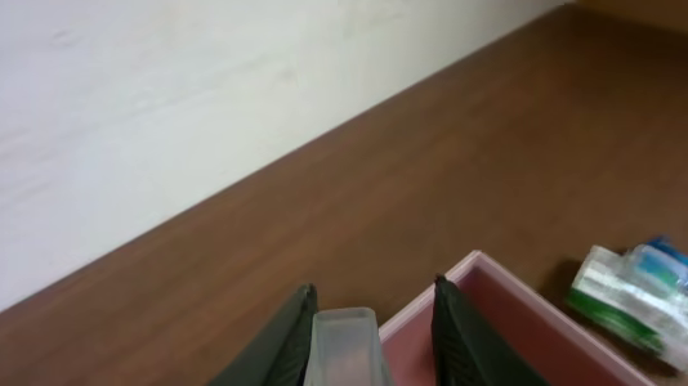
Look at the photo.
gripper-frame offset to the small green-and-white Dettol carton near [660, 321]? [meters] Right by 0.200 m / down by 0.163 m / forward by 0.142 m
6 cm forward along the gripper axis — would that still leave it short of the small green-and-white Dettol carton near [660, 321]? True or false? True
